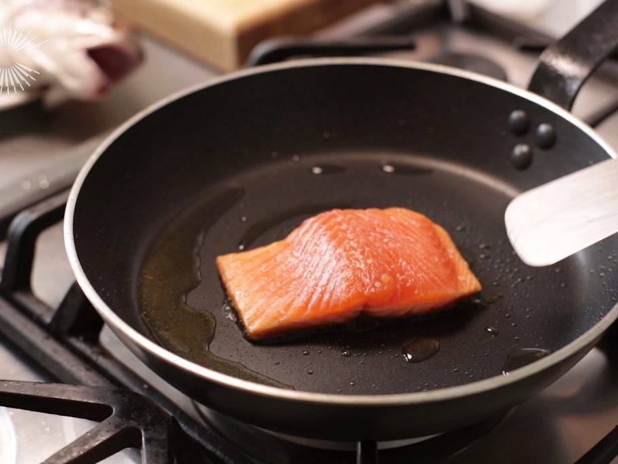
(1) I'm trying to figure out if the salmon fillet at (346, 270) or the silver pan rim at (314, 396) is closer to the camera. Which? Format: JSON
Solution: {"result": "silver pan rim"}
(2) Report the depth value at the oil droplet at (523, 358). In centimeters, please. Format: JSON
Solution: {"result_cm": 49.9}
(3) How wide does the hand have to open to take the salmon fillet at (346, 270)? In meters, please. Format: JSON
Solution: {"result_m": 0.055}
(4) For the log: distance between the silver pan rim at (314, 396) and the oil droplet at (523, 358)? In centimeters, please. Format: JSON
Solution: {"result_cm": 13.4}
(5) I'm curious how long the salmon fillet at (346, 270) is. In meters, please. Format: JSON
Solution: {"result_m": 0.121}
